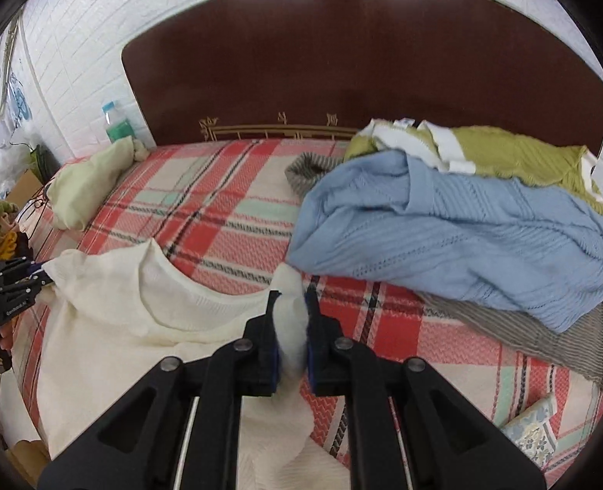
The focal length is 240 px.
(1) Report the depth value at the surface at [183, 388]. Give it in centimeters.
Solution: 6.0 centimetres.
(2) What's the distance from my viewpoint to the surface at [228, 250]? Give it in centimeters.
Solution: 21.5 centimetres.
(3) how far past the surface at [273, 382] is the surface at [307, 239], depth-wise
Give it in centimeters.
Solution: 12.6 centimetres.
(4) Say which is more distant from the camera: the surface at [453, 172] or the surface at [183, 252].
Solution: The surface at [183, 252].
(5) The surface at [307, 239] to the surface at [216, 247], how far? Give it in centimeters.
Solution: 9.1 centimetres.
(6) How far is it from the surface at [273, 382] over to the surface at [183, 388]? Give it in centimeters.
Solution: 3.0 centimetres.
